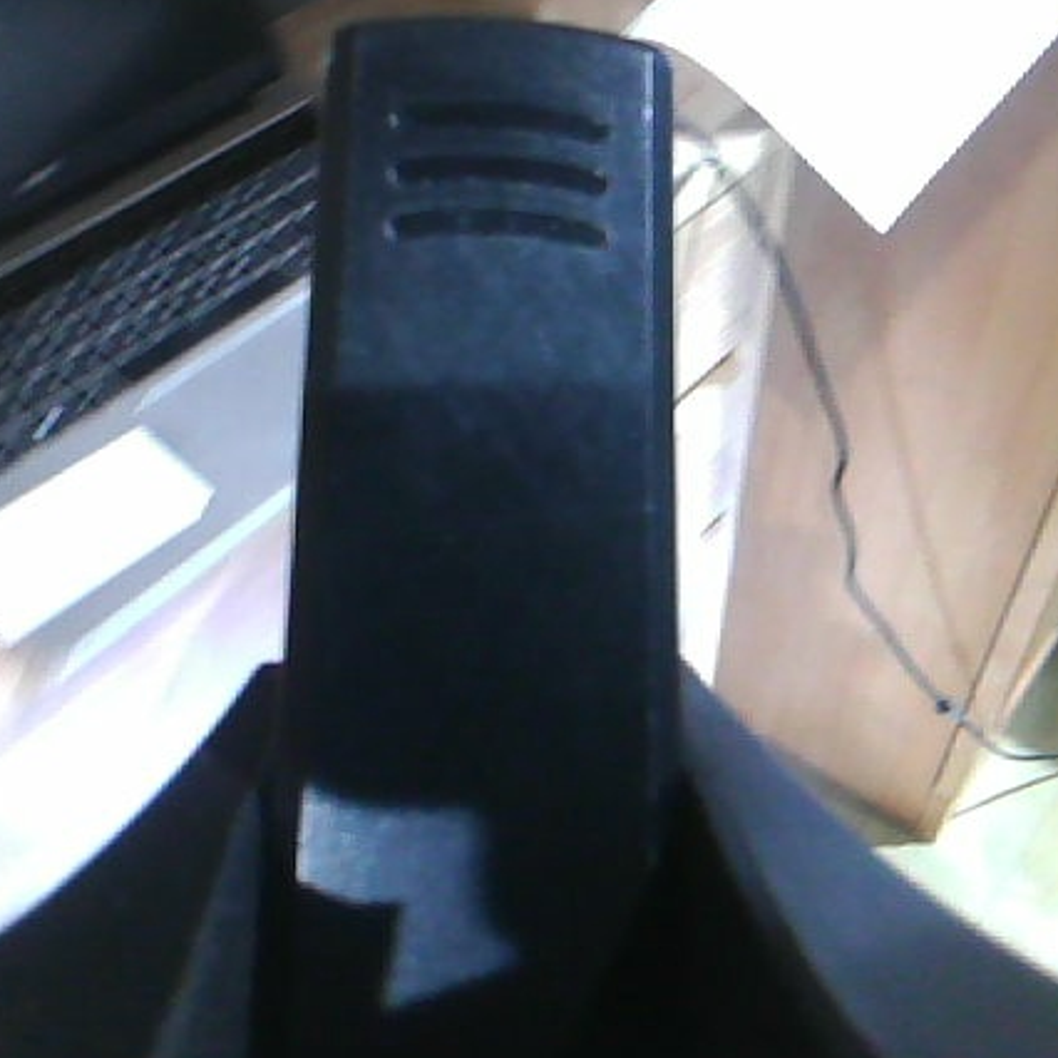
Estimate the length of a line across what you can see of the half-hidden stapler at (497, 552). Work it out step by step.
True size: about 3.0 cm
Opposite edges: (294, 552), (674, 552)
Size in pixels = 674 - 294 = 380 px
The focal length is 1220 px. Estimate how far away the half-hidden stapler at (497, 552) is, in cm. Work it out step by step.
Depth = focal length * true size / size in pixels = 1220 * 3.0 / 380 = 9.6 cm
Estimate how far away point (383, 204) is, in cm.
10.5
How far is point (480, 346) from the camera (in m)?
0.101
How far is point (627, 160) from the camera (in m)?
0.109
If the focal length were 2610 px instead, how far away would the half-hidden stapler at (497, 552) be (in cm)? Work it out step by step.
Depth = focal length * true size / size in pixels = 2610 * 3.0 / 380 = 20.6 cm
